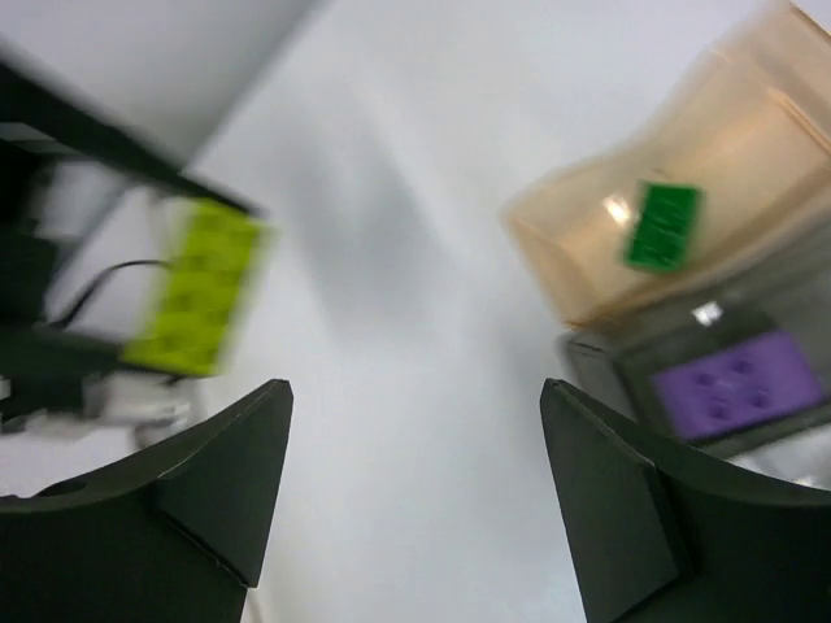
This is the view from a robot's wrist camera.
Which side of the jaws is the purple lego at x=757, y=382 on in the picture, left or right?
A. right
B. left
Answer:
A. right
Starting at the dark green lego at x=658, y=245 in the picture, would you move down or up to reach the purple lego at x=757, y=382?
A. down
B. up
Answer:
A. down
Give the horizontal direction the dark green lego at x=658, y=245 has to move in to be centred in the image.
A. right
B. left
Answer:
B. left
